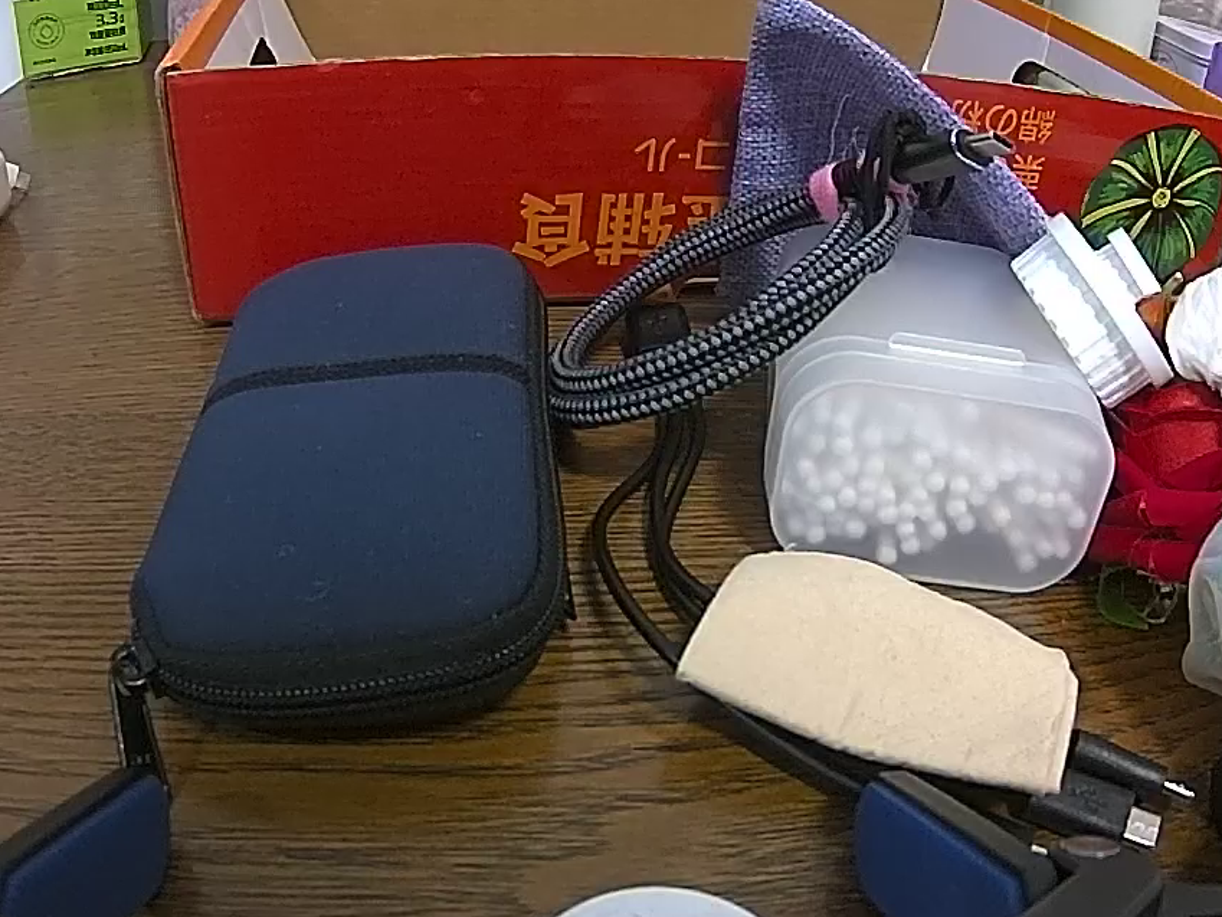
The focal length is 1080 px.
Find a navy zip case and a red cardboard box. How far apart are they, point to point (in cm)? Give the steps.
Navy zip case: at (356, 482), depth ≈ 18.0 cm
Red cardboard box: at (672, 166), depth ≈ 26.5 cm
Difference across the image ≈ 10.8 cm
Depth difference = 26.5 - 18.0 = 8.5 cm
Total distance = √(difference across the image² + depth difference²) = √(10.8² + 8.5²) = 13.7 cm
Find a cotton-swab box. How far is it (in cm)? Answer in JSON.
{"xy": [939, 454], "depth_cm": 18.3}
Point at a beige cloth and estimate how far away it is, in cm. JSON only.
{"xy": [888, 677], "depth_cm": 15.8}
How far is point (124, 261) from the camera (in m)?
0.316
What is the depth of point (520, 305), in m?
0.232
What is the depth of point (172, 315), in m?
0.285
